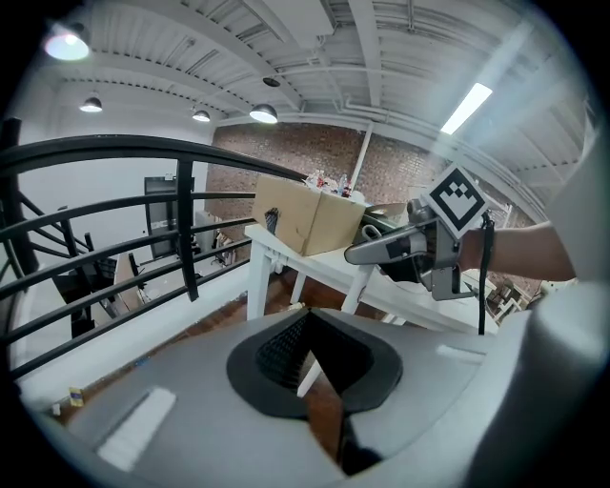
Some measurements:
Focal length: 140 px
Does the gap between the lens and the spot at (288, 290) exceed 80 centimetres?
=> yes
